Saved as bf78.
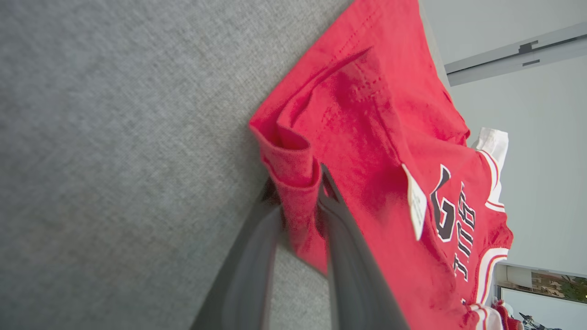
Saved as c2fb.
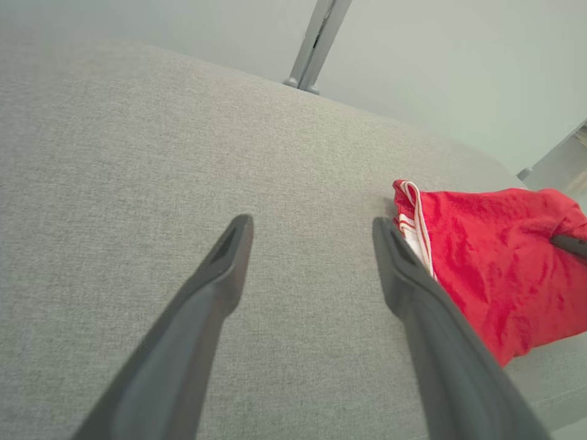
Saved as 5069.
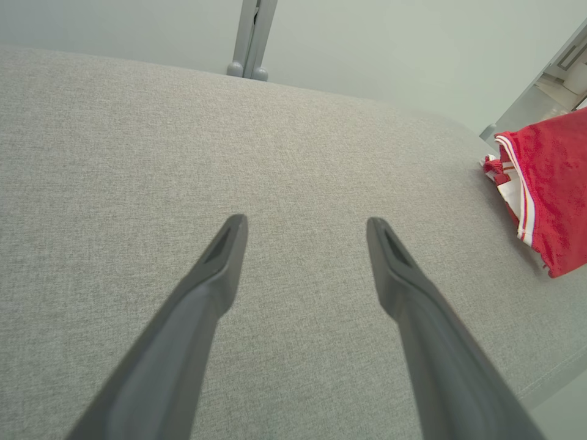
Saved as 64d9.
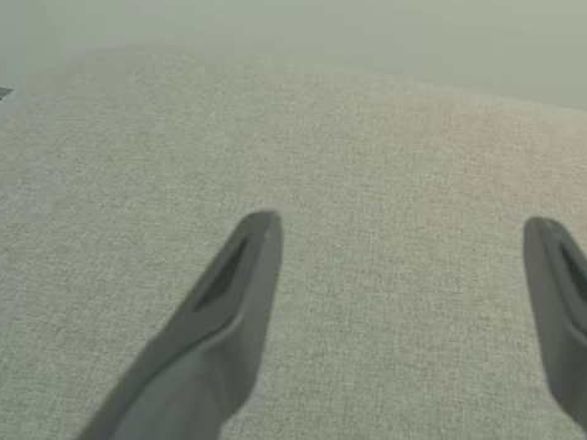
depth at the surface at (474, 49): 83 centimetres
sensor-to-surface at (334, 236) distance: 34 centimetres
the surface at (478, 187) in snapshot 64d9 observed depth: 38 centimetres
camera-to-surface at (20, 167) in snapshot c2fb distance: 22 centimetres
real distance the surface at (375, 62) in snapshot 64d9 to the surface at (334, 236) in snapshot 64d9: 60 centimetres
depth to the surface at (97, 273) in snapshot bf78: 6 centimetres
